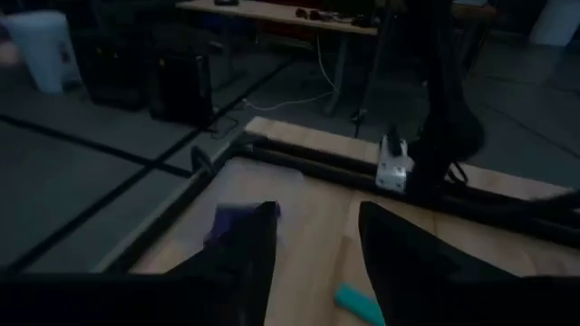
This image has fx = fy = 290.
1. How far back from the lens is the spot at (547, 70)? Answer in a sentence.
Along the camera's viewing axis, the spot at (547, 70) is 4.00 metres out.
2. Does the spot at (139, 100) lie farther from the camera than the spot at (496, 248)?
yep
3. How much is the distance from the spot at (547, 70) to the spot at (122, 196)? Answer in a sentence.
The segment joining the spot at (547, 70) and the spot at (122, 196) has a length of 5.27 metres.
